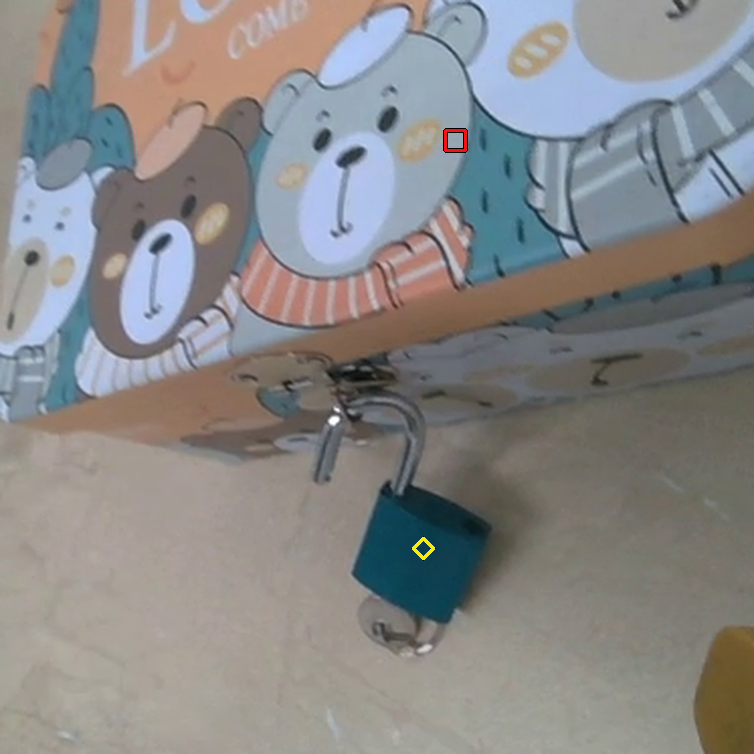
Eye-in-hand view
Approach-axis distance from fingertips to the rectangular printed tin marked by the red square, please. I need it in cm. 5.3
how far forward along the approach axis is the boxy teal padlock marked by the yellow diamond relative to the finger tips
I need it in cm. 6.4
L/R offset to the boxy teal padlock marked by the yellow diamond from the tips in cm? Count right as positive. +2.6
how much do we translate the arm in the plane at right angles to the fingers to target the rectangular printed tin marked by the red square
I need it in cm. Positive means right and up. +2.3, +5.1
